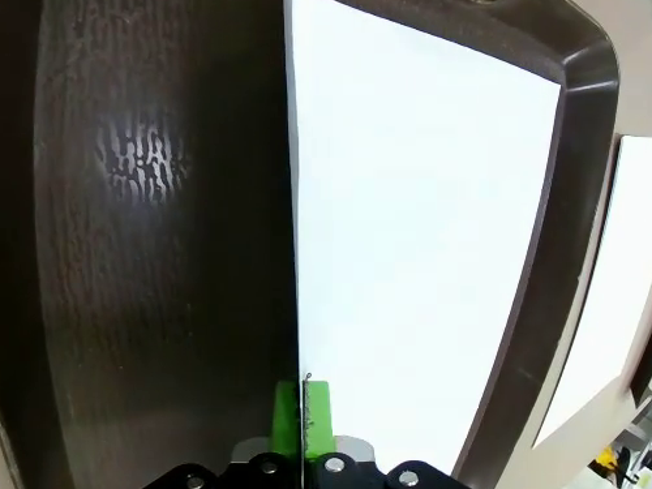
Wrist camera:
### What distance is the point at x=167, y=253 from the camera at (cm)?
14.1 cm.

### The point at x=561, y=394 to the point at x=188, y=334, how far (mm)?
376 mm.

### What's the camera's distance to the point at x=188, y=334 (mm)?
154 mm.

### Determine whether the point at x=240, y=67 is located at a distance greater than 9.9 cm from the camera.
Yes.

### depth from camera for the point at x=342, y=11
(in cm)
14.3 cm.

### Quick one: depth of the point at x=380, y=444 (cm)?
23.6 cm.

